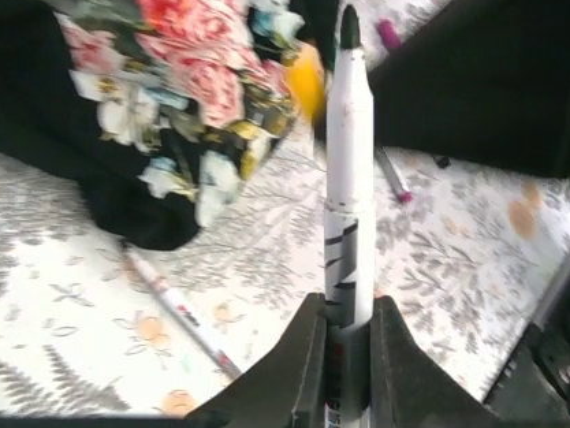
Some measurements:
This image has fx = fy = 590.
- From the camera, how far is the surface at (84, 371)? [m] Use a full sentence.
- The camera sees the surface at (84, 371) at a depth of 0.295 m.
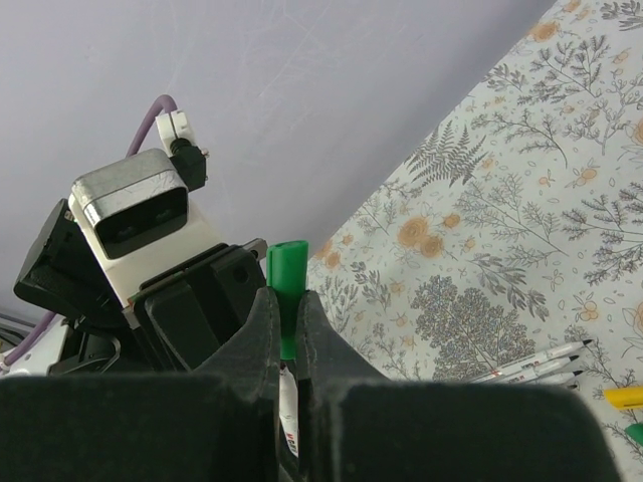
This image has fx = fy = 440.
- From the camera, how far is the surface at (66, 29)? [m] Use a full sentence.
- The camera sees the surface at (66, 29) at a depth of 0.475 m.
